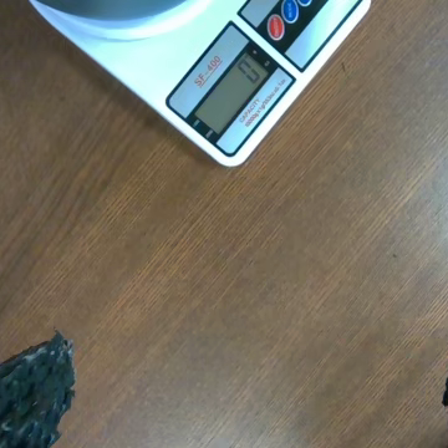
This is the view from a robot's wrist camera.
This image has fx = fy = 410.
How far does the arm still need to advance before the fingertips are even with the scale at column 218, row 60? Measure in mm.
approx. 206 millimetres
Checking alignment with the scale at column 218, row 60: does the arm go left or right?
left
